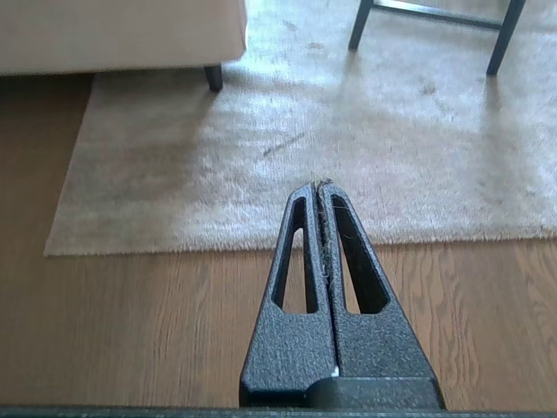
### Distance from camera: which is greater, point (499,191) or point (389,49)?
point (389,49)

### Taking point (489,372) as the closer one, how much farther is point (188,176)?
21.7 cm

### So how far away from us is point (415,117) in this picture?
89.7 cm

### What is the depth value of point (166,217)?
80.5 cm

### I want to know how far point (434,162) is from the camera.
83.6 cm

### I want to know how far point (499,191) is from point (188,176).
68.4 cm

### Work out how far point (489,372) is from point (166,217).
68.3 cm

